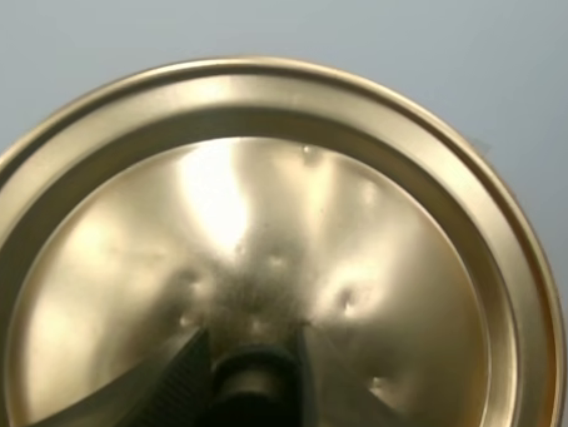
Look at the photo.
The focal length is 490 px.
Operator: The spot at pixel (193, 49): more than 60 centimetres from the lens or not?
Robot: no
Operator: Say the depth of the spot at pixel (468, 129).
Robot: about 34.0 centimetres
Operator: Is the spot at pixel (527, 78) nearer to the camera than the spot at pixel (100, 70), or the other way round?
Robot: the spot at pixel (100, 70)
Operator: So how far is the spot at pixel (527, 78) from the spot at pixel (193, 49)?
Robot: about 23.0 centimetres
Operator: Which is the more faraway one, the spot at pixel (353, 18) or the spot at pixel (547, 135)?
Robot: the spot at pixel (547, 135)
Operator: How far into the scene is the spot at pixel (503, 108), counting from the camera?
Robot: about 34.1 centimetres
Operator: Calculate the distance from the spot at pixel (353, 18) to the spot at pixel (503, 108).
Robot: about 12.7 centimetres
